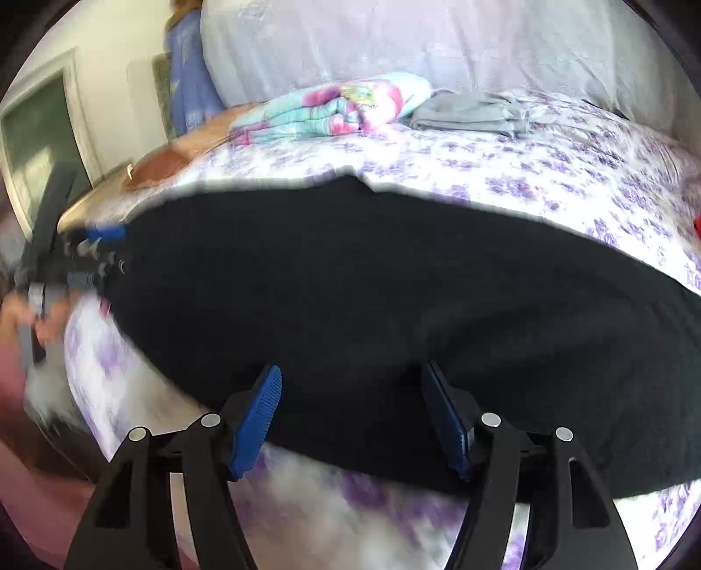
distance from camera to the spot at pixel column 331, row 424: 117 mm
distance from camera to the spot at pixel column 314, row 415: 122 mm
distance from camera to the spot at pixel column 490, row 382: 119 mm
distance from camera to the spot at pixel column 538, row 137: 455 mm
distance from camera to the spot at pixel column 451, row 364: 131 mm
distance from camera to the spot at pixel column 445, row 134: 484 mm
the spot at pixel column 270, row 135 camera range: 564 mm
